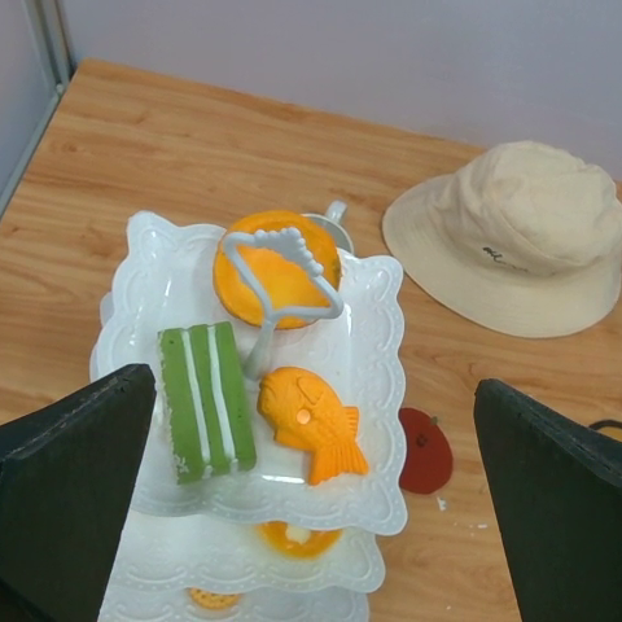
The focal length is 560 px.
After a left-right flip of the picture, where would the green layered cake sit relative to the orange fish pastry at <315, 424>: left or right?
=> right
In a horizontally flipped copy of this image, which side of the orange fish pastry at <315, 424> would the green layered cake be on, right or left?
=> right
